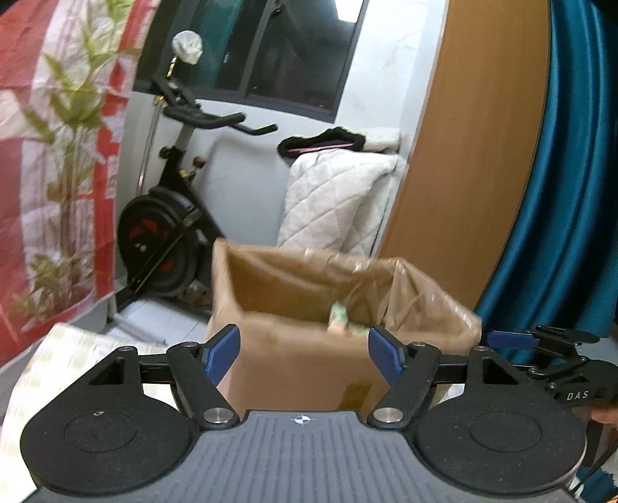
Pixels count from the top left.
(1) whats closer to the camera the spot at (201, 67) or the spot at (438, 141)
[A] the spot at (438, 141) [B] the spot at (201, 67)
Solution: A
(2) Say how far the spot at (143, 324) is from the spot at (315, 13).
[A] 1662 millimetres [B] 2678 millimetres
Solution: A
(3) Determine whether the spot at (362, 310) is positioned at a distance of less than 250 millimetres from the camera.
[A] Yes [B] No
Solution: B
(4) Pick the farther one: the spot at (157, 80) or the spot at (143, 324).
[A] the spot at (143, 324) [B] the spot at (157, 80)
Solution: A
